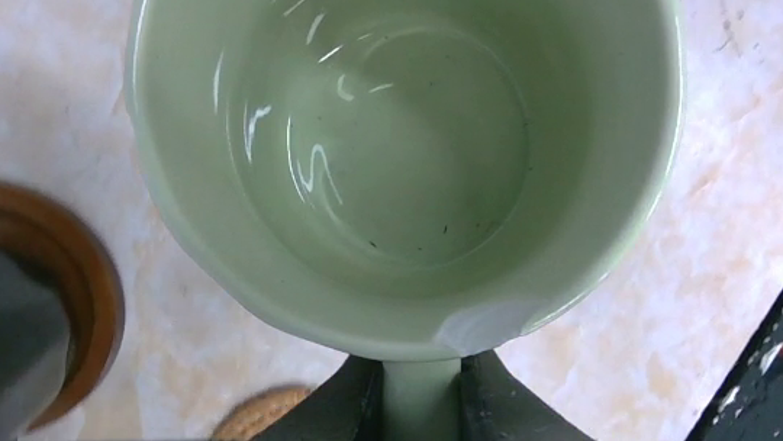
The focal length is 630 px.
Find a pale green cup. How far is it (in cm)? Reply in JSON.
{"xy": [403, 81], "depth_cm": 13.3}
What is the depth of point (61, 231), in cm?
25.6
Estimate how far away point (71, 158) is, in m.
0.261
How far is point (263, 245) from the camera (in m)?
0.113
